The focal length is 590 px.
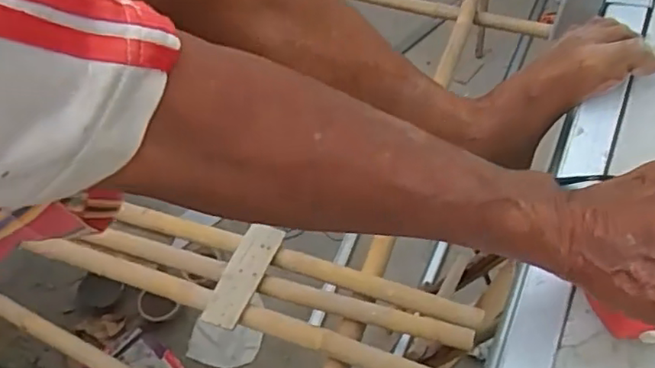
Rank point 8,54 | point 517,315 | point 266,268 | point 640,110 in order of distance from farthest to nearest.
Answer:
1. point 266,268
2. point 640,110
3. point 517,315
4. point 8,54

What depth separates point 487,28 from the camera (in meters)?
2.438

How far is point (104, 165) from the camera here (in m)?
0.254

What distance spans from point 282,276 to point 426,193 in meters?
1.461

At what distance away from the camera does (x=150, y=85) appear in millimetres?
247

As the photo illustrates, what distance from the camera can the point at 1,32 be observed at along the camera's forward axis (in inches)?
7.38

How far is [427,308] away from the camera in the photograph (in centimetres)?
159.7

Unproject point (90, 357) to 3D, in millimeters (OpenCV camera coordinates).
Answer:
(-735, 541, 1864)

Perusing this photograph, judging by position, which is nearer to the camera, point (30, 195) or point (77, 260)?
point (30, 195)

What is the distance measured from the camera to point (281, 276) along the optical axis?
1.709 m

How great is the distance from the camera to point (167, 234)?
185.2 centimetres

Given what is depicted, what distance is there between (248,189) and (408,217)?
7.9cm

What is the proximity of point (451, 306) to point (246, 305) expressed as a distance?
574 millimetres

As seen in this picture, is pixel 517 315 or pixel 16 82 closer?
pixel 16 82

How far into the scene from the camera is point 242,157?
0.267m

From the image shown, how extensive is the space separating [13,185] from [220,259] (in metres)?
1.612

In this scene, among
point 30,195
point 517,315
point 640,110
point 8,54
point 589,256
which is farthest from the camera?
point 640,110

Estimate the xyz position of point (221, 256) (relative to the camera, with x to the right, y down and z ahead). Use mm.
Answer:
(-322, 220, 1801)

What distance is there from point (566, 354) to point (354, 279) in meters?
1.301

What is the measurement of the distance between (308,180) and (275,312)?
1439 millimetres

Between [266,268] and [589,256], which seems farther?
[266,268]

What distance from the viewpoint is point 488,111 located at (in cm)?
51.1

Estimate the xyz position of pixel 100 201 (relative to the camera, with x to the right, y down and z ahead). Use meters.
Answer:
(-0.159, 0.013, 0.422)
